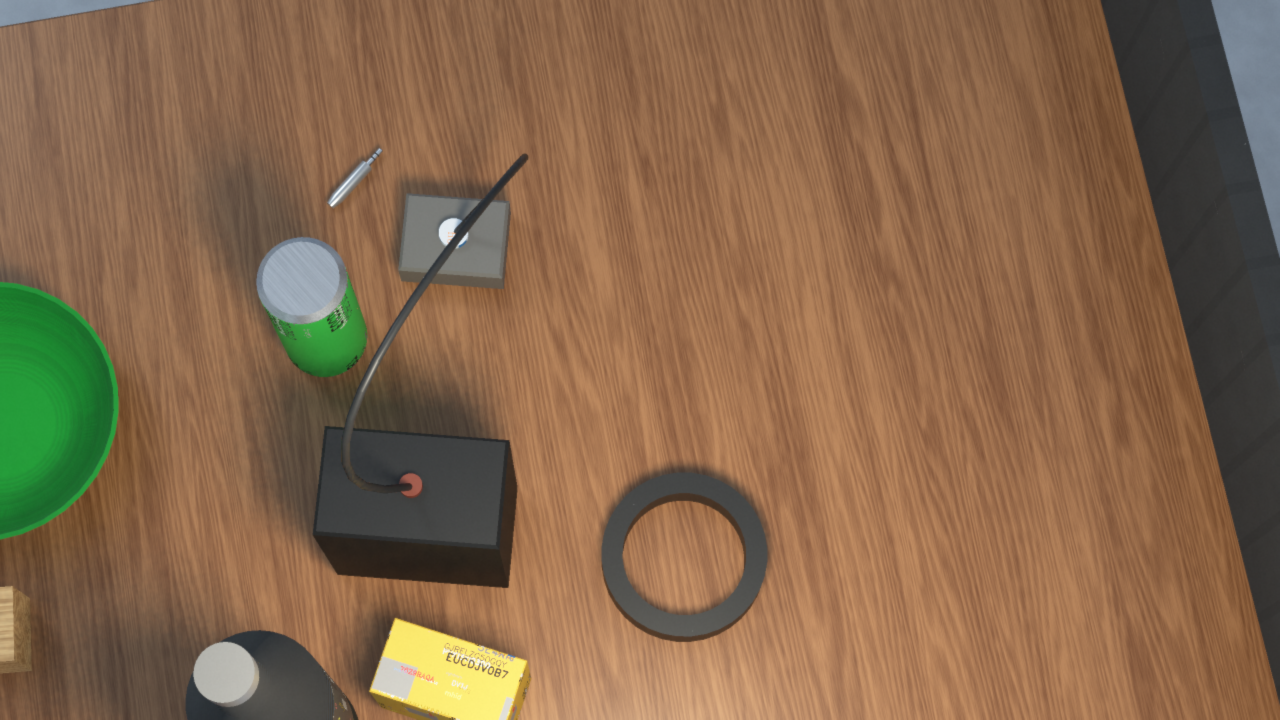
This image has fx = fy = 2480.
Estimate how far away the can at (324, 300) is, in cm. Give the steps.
Actual size ≈ 5.1 cm
Edges: (274, 326), (352, 287)
Size in the image = sqrt((352 - 274)^2 + (326 - 287)^2) = 87 px
Distance from the camera = focal length * actual size / size in the image = 2480 * 5.1 / 87 = 145.4 cm
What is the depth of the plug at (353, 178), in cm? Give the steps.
Actual size ≈ 5.0 cm
Edges: (329, 205), (381, 149)
Size in the image = sqrt((381 - 329)^2 + (205 - 149)^2) = 76 px
Distance from the camera = focal length * actual size / size in the image = 2480 * 5.0 / 76 = 163.2 cm
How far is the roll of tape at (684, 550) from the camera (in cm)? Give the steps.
Actual size ≈ 10.4 cm
Edges: (684, 473), (684, 641)
Size in the image = 641 - 473 = 168 px
Distance from the camera = focal length * actual size / size in the image = 2480 * 10.4 / 168 = 153.5 cm
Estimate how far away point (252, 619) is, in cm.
153.1
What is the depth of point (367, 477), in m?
1.414
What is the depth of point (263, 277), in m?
1.448
